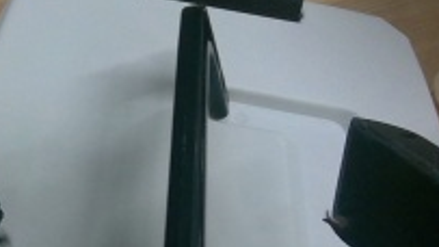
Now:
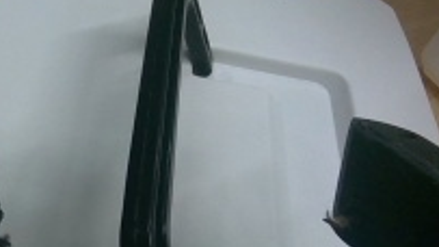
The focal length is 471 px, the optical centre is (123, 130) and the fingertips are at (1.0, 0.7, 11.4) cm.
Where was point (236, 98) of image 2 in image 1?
[254, 143]
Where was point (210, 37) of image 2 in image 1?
[226, 78]
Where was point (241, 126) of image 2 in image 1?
[259, 174]
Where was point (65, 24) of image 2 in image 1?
[79, 63]
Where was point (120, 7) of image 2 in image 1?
[133, 44]
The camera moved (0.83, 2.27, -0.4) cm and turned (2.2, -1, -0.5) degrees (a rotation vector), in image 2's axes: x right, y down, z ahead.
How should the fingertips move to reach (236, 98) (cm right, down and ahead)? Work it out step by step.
In image 1: (254, 143)
Lens distortion: small
Corrected for the turn = (254, 143) rotated by (-2.2, 1, 0.5) degrees = (263, 162)
Disparity in y = 162 - 98 = 64 px
Pixels from centre = 162 - 130 = 32 px
Depth = (focal length * move down - pixels from centre * move ahead) / disparity = (471 * 2.27 - 32 * (-0.4)) / 64 = (1069.17 - (-12.8)) / 64 = 1081.97 / 64 = 16.9 cm
Right of the camera = (x - centre x) * depth / focal length = (236 - 123) * 16.9 / 471 = 4.1 cm
Down from the camera = (y - centre y) * depth / focal length = (98 - 130) * 16.9 / 471 = -1.1 cm
Offset = (right, down, depth) - fingertips = (4.1, -1.1, 16.9) - (1.0, 0.7, 11.4) = (3.1, -1.8, 5.5) cm
If I closed now, would that point be between the fingertips? no
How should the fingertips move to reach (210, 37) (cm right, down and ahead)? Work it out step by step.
In image 1: (226, 78)
Lens distortion: small
Corrected for the turn = (226, 78) rotated by (-2.2, 1, 0.5) degrees = (235, 97)
Disparity in y = 97 - 37 = 60 px
Pixels from centre = 97 - 130 = -33 px
Depth = (focal length * move down - pixels from centre * move ahead) / disparity = (471 * 2.27 - (-33) * (-0.4)) / 60 = (1069.17 - 13.2) / 60 = 1055.97 / 60 = 17.6 cm
Right of the camera = (x - centre x) * depth / focal length = (210 - 123) * 17.6 / 471 = 3.3 cm
Down from the camera = (y - centre y) * depth / focal length = (37 - 130) * 17.6 / 471 = -3.5 cm
Offset = (right, down, depth) - fingertips = (3.3, -3.5, 17.6) - (1.0, 0.7, 11.4) = (2.3, -4.2, 6.2) cm
If I closed now, would that point be between the fingertips? no
